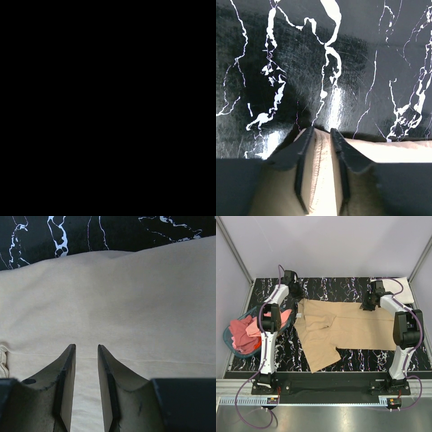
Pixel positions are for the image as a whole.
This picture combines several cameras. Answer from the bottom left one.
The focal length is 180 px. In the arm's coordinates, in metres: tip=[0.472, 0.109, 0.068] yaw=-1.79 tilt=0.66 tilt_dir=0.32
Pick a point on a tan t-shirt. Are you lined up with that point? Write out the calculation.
Tan t-shirt: at (122, 297)
Where the gripper would land, going straight down: (104, 329)
Offset right in the picture ≈ 0.018 m
Offset up in the picture ≈ 0.037 m
Picture right, in the arm's axes = (cos(yaw), sin(yaw)) = (cos(-1.79), sin(-1.79)) = (-0.217, -0.976)
Picture up, in the arm's axes = (-sin(yaw), cos(yaw)) = (0.976, -0.217)
Move = offset right × picture right + offset up × picture up = 0.018 × (-0.217, -0.976) + 0.037 × (0.976, -0.217) = (0.032, -0.026) m
Goal = tip + move = (0.472, 0.109) + (0.032, -0.026) = (0.504, 0.083) m
Distance to move = √(0.032² + (-0.026)²) = 0.041 m
Lined up (within 0.02 m)? 0.041 ≥ 0.02, so no
